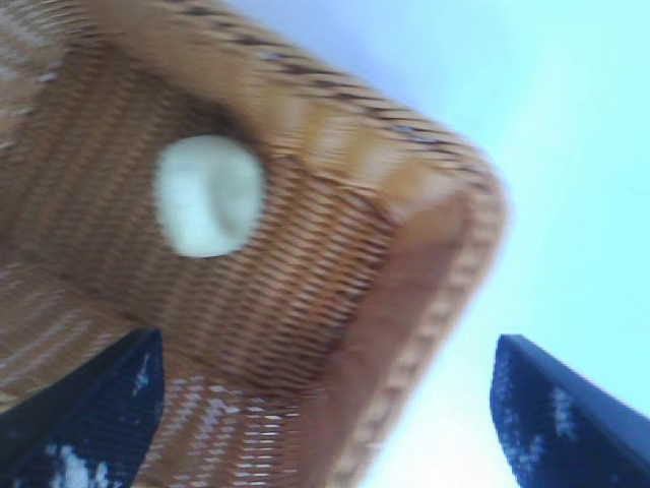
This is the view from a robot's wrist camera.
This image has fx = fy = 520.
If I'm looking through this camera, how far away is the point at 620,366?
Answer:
around 29.3 cm
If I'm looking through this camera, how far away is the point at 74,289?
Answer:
around 29.3 cm
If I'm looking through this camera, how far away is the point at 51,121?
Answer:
around 29.8 cm
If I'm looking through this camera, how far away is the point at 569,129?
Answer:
around 30.1 cm
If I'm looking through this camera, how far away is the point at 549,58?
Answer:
around 30.3 cm
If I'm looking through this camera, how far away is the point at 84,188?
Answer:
around 29.7 cm
